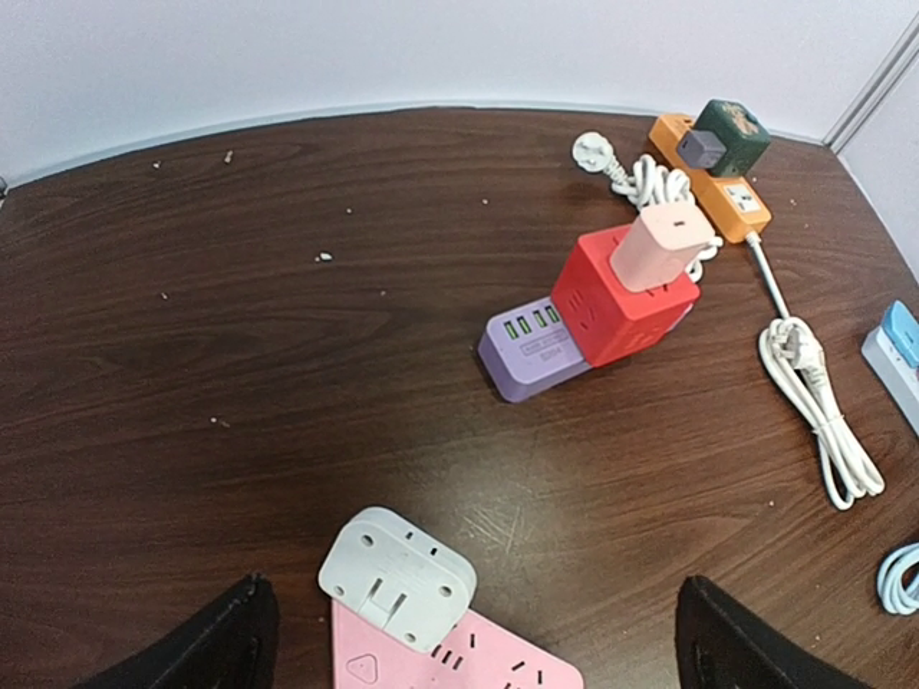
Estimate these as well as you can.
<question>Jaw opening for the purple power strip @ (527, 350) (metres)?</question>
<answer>~0.057 m.</answer>
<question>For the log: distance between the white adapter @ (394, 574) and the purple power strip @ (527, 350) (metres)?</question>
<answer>~0.157 m.</answer>
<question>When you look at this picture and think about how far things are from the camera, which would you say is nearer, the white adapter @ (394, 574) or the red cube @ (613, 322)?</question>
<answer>The white adapter.</answer>
